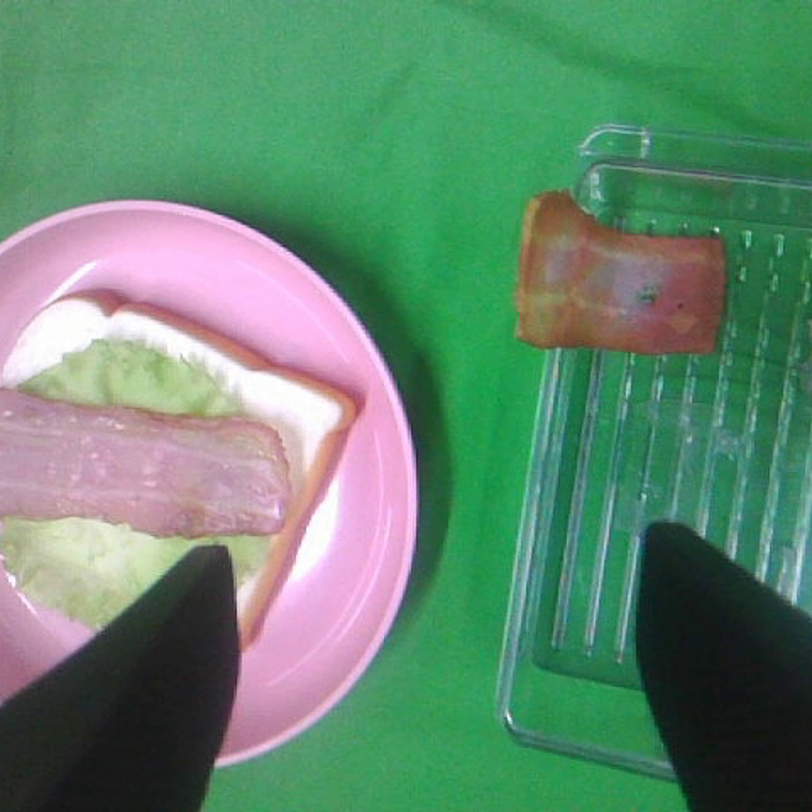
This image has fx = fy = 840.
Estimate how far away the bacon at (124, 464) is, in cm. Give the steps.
True size ~ 4.3 cm
Opposite edges: (118, 522), (130, 408)
Apparent size = sqrt((130 - 118)**2 + (522 - 408)**2) = 115 px
Depth = focal length * true size / apparent size = 840 * 4.3 / 115 = 31.4 cm
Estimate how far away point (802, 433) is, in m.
0.30
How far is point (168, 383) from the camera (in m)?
0.31
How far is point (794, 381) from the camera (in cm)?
30.0
